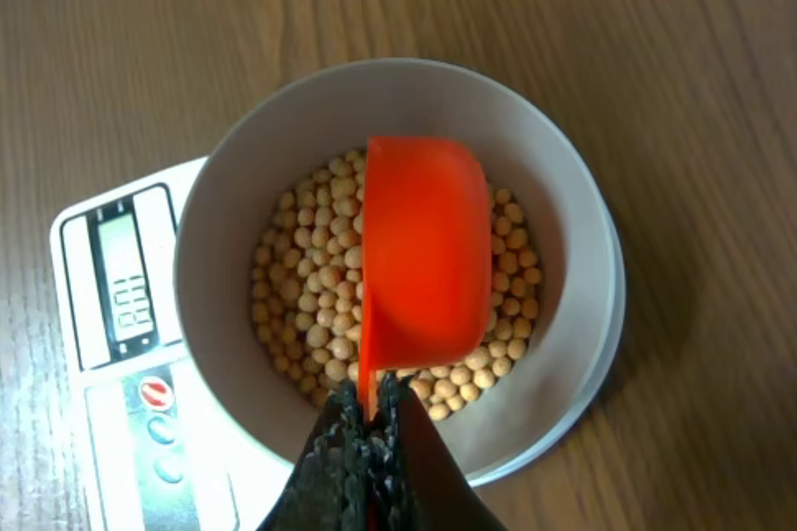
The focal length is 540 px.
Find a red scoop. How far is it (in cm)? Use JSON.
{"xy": [424, 239], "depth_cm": 12.3}
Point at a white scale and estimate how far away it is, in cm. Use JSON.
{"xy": [184, 479], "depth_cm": 19.9}
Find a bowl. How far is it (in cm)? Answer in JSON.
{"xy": [382, 97], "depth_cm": 16.9}
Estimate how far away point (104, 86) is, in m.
0.264
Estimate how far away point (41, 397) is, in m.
0.232
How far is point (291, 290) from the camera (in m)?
0.179
